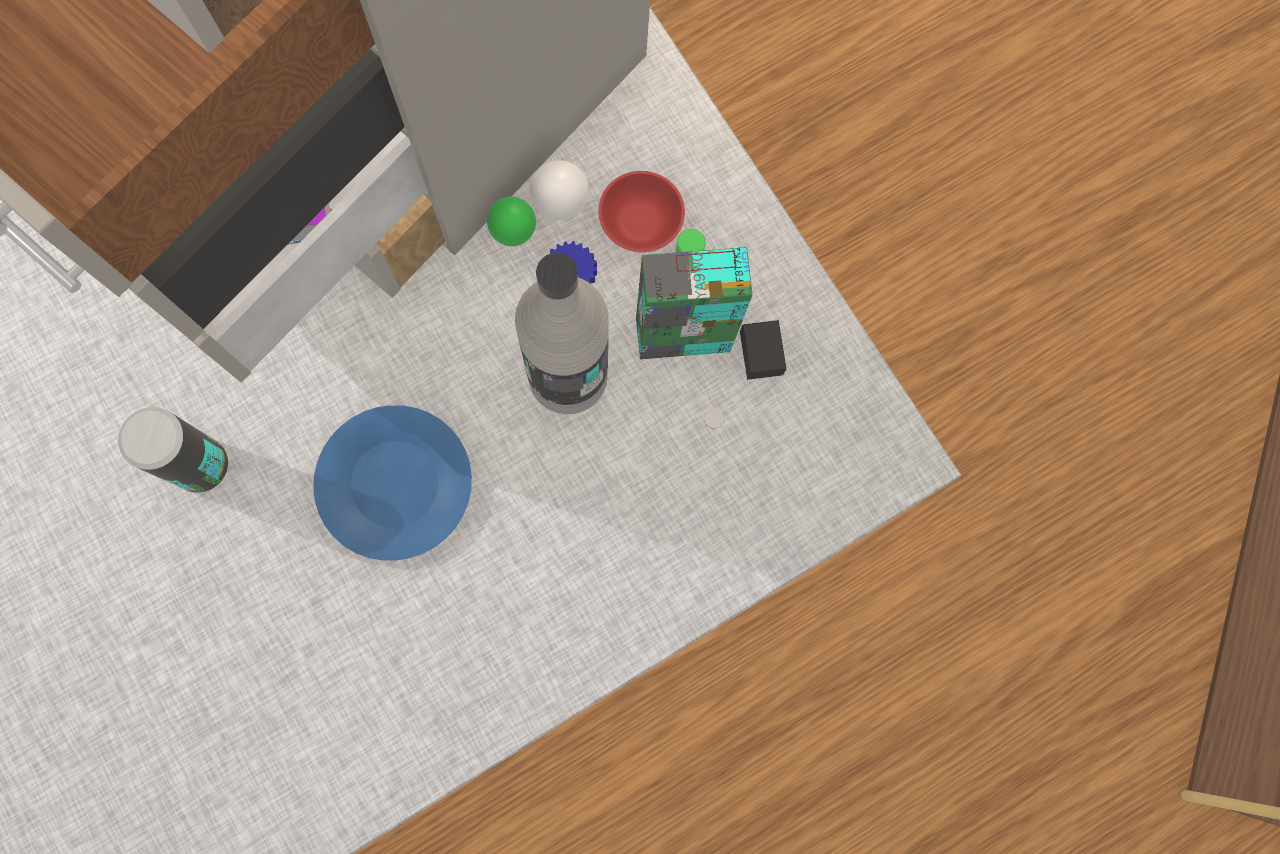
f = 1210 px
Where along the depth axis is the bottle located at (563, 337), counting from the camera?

945 millimeters

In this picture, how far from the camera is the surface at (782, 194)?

2079 millimeters

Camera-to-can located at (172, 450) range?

1001 millimeters

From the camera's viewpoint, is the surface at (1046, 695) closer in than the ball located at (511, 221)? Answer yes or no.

no

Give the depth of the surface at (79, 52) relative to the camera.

801 millimeters

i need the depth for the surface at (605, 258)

1188 millimeters

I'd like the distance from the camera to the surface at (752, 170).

1212 millimeters

